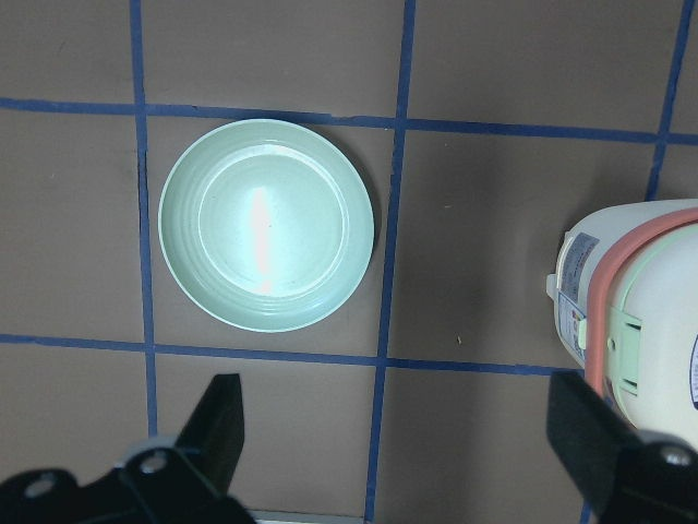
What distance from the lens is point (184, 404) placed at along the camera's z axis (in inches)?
20.68

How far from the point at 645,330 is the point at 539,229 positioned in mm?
195

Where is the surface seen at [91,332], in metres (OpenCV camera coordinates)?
(-0.268, 0.073, 0.514)

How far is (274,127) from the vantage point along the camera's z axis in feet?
1.530

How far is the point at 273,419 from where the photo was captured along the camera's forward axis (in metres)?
0.526

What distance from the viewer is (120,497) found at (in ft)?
0.322

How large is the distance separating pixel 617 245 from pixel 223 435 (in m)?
0.296

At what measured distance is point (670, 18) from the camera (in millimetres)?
451

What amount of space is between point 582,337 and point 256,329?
29.1 cm

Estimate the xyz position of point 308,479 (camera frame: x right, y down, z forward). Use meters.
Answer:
(-0.049, 0.232, 0.536)

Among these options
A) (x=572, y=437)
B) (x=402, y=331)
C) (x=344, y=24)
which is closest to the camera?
(x=572, y=437)

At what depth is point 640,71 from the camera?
459 mm

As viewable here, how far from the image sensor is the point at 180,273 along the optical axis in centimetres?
48.7

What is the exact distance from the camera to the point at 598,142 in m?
0.470

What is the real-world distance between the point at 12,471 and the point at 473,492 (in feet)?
1.635

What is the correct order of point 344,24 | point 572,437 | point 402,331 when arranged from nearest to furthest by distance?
point 572,437
point 344,24
point 402,331

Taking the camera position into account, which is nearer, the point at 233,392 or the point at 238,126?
the point at 233,392

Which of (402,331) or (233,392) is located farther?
(402,331)

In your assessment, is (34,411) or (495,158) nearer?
(495,158)

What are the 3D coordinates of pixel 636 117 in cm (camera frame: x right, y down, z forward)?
(26.2, -13.3, 46.6)

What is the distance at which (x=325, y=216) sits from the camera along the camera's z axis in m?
0.484

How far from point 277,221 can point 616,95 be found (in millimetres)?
336

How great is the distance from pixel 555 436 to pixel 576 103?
1.332ft
